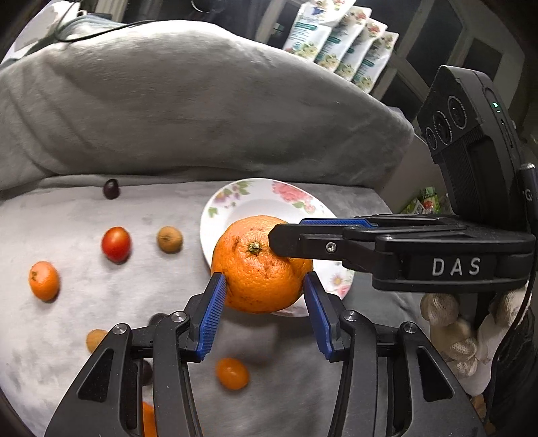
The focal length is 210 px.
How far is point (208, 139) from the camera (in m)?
0.225
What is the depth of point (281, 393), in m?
0.135
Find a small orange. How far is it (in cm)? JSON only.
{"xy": [232, 373], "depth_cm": 12.6}
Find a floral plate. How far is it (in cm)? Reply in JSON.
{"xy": [245, 198], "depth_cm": 25.3}
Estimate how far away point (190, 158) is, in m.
0.240
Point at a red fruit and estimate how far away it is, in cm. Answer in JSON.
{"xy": [114, 244], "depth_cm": 15.2}
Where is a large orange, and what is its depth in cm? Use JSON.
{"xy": [264, 281], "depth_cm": 11.8}
